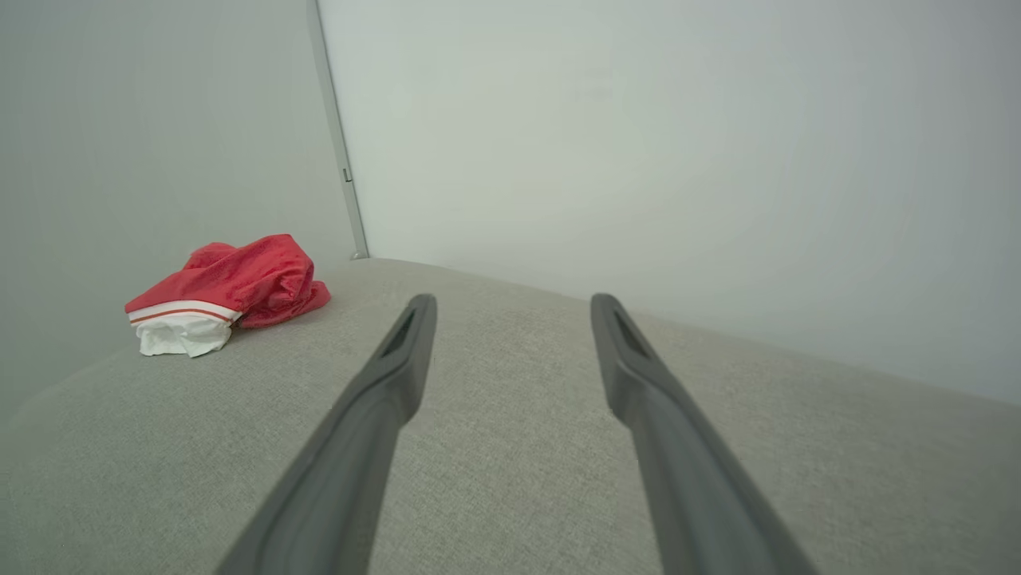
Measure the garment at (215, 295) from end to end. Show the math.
Real size ≈ 21.6 cm
Edges: (136, 328), (308, 257)
Size in the image = √((308 − 136)² + (328 − 257)²) = 186 px
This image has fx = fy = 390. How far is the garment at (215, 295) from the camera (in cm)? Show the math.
Depth = focal length × real size ÷ size in the image = 390 × 21.6 ÷ 186 = 45.3 cm
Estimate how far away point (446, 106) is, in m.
0.75
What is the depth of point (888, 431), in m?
0.28
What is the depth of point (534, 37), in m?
0.61
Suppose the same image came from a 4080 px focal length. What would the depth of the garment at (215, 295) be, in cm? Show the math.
Depth = focal length × real size ÷ size in the image = 4080 × 21.6 ÷ 186 = 473.8 cm
